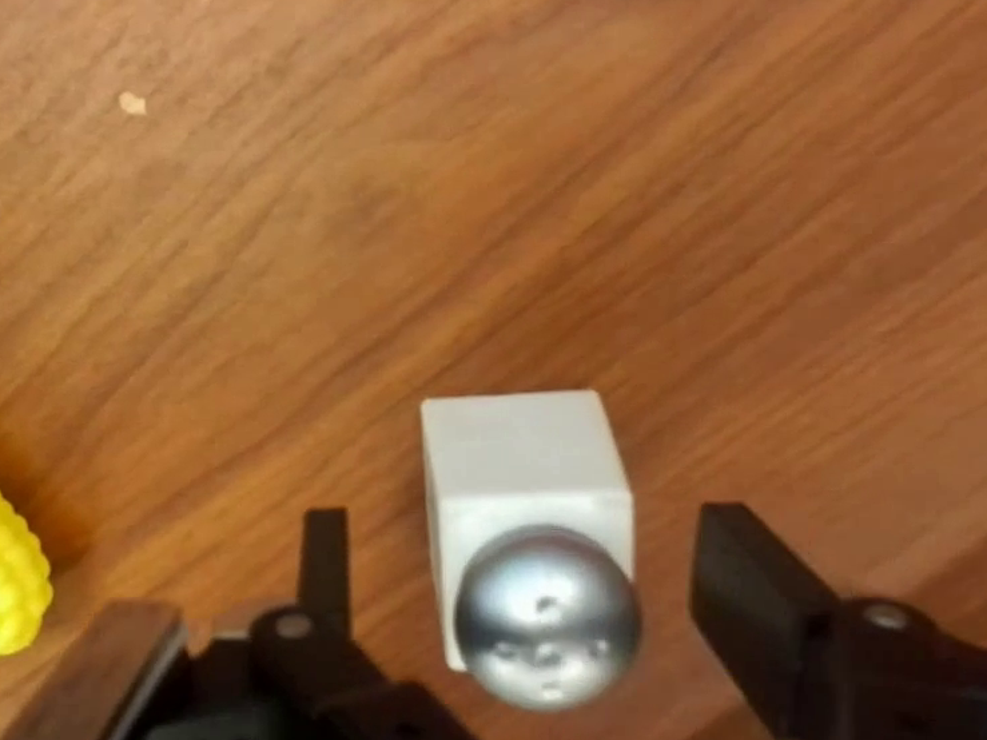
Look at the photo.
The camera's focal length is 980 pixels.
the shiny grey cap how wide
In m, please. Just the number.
0.026
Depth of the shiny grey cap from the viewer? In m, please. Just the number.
0.137
